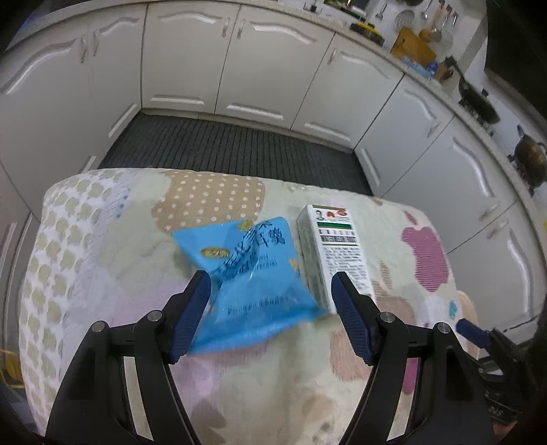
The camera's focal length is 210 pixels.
I'm checking: the crumpled blue plastic wrapper at (251, 274) further than 20 centimetres from the camera? Reply YES or NO.
Answer:
NO
The patterned blanket at (103, 274) closer than the dark floor mat at (232, 144)? Reply YES or NO.
Answer:
YES
How far into the scene is the point at (295, 262), counting from the camera? In cm, please.
Answer:
13.5
Calculate the distance from the dark floor mat at (232, 144) to the patterned blanket at (103, 274). In cm, please.
Answer:
101.4
Is the point at (257, 397) located more distant from the camera compared to the point at (376, 297)? Reply YES or NO.
Answer:
NO
Estimate how far from the lens the point at (330, 122) is. In cm, please.
Answer:
112.6
Where along the depth axis is the point at (121, 219), counting from the camera? In cm, please.
Answer:
15.6
